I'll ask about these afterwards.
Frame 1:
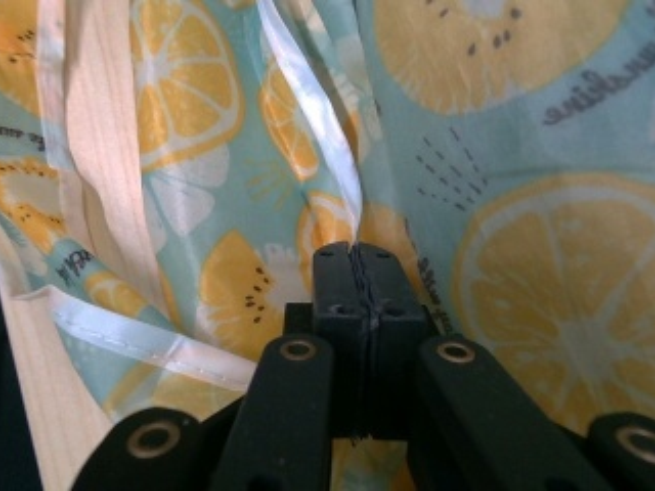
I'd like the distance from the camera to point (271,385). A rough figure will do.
About 6 cm.
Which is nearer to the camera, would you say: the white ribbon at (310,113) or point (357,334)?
Point (357,334).
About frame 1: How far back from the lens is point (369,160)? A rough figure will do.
About 14 cm.
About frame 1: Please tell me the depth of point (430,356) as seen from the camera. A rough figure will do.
About 7 cm.
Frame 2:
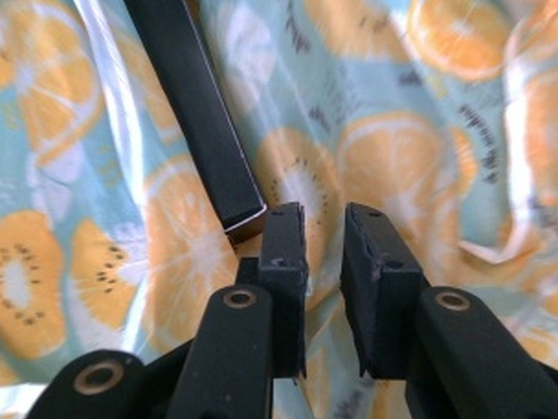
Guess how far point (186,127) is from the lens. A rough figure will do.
About 11 cm.
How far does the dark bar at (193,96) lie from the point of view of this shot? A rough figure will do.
About 11 cm.
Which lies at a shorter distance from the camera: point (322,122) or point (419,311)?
Point (419,311).
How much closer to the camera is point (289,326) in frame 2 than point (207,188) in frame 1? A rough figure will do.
6 cm.
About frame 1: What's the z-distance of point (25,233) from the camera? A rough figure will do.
About 14 cm.
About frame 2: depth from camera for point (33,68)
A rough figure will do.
About 13 cm.
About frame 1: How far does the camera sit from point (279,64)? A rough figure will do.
About 15 cm.
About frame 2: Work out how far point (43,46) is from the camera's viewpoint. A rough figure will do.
About 13 cm.
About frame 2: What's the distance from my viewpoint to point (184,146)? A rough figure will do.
About 11 cm.
